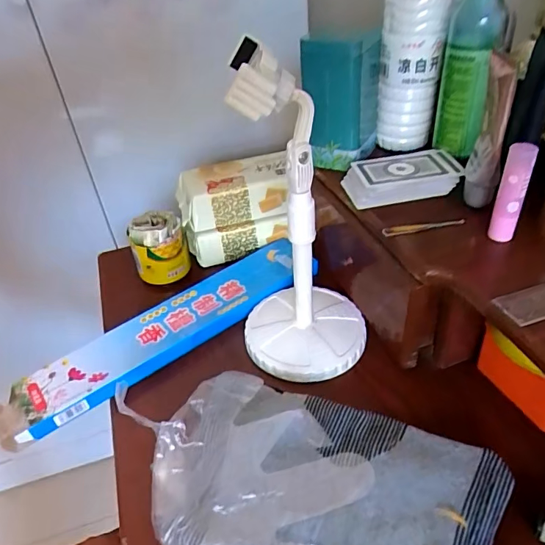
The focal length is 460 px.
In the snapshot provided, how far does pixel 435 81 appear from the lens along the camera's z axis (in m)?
0.45

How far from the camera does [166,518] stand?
323mm

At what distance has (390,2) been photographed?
421mm

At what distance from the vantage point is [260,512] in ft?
1.05

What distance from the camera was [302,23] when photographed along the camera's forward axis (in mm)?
676

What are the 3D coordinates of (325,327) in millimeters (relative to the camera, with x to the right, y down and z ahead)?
(54, 55, 463)

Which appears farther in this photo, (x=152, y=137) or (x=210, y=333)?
(x=152, y=137)

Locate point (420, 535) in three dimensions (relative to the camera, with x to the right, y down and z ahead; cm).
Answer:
(9.8, 17.4, 30.3)

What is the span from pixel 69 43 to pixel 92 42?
0.07m

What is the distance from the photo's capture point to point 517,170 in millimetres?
324

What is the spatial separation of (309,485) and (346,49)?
361 millimetres

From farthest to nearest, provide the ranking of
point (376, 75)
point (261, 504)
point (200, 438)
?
1. point (376, 75)
2. point (200, 438)
3. point (261, 504)

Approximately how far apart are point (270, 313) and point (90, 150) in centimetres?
83.4

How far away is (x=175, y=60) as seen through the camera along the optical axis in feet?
2.47

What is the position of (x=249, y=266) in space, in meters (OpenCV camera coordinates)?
(-0.028, -0.007, 0.556)

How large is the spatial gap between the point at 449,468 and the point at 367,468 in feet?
0.20

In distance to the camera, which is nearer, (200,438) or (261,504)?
(261,504)

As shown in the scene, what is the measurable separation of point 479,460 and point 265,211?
34.8 cm

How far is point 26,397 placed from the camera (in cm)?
42.7

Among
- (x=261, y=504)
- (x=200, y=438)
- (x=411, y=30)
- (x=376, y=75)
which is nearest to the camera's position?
(x=261, y=504)

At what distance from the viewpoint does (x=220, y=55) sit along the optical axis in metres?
0.71

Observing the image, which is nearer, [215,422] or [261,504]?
[261,504]

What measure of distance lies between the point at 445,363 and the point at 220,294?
9.68 inches
